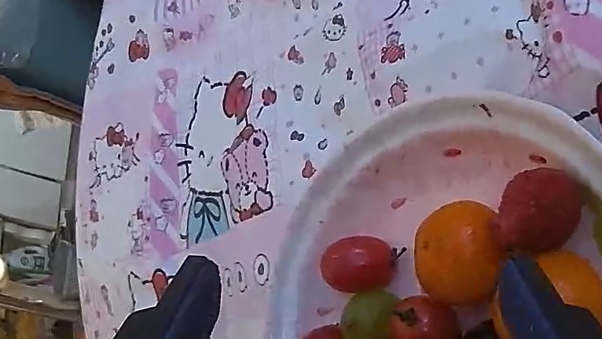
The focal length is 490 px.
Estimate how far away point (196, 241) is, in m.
0.32
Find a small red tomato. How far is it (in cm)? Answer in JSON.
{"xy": [357, 261], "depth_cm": 22.5}
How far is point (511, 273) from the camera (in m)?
0.11
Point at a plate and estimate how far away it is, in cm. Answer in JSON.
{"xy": [427, 155], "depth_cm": 23.0}
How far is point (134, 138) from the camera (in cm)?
39.5
